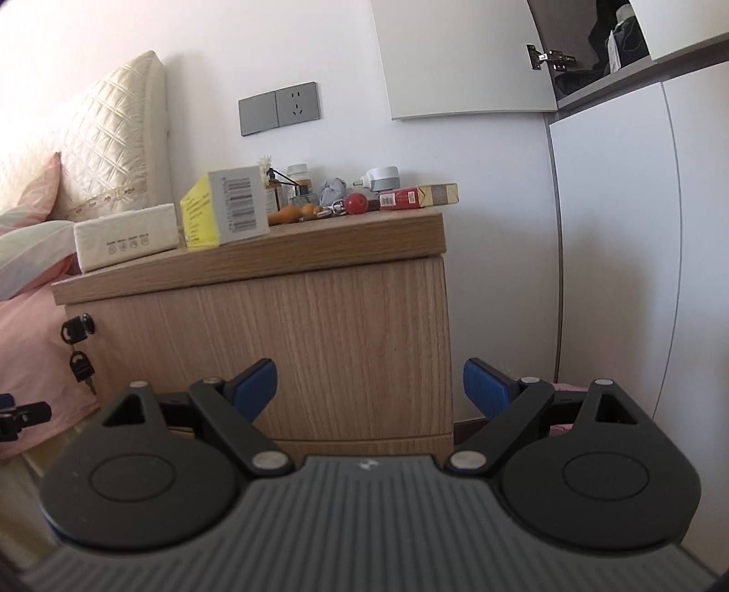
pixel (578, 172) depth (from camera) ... 51.6 cm
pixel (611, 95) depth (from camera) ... 38.0 cm
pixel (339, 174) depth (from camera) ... 64.9 cm
